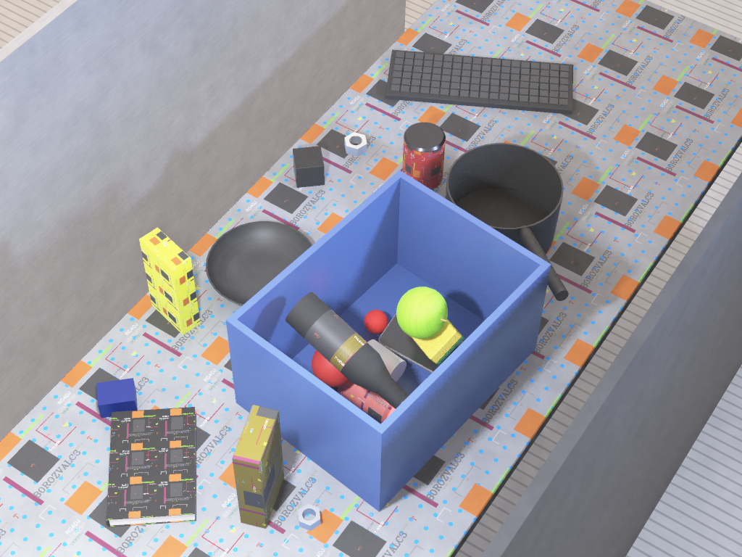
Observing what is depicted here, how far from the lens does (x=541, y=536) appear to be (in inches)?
71.02

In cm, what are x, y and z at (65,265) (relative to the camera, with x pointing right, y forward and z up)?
(-56.0, 244.7, 2.3)

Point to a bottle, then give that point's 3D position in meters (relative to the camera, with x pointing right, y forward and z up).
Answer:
[344, 348], at (-0.039, 1.970, -0.103)

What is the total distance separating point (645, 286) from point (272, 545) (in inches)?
69.13

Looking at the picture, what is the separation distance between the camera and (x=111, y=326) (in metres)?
2.693

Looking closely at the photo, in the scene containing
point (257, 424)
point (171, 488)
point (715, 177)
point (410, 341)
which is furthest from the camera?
point (715, 177)

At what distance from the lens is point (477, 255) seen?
2.130 metres

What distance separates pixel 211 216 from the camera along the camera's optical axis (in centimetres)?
284.2

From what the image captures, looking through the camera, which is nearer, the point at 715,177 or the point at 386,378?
the point at 386,378

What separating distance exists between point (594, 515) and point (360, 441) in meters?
0.499

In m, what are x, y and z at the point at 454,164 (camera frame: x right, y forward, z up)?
(0.145, 2.308, 0.196)

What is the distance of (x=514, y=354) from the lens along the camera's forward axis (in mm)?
2129

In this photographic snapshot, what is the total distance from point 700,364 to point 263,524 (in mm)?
968

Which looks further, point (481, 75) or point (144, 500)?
point (481, 75)

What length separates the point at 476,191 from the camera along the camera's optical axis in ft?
7.929

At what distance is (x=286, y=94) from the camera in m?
2.885

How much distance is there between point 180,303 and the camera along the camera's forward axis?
2.152 m

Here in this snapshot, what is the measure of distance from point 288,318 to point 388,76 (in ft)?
2.556

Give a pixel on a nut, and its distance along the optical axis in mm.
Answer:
(309,510), 2001 mm
